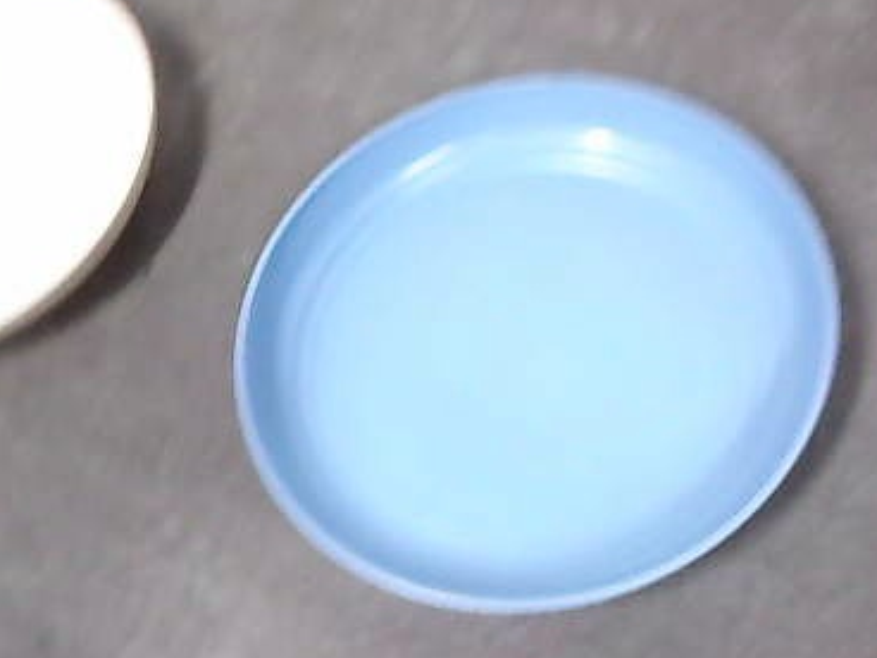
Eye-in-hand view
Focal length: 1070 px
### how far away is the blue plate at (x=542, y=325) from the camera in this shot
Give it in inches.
Around 15in.

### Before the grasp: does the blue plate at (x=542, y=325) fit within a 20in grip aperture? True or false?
True.

